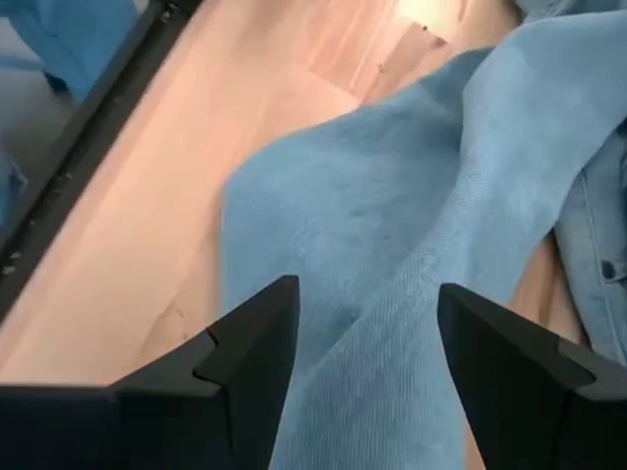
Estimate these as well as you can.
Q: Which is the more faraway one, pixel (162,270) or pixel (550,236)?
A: Pixel (550,236)
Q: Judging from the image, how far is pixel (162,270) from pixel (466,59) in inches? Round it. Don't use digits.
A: Eight inches
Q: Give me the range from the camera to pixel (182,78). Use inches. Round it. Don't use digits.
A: Eight inches
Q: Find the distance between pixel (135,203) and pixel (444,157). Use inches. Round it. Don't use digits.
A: Six inches
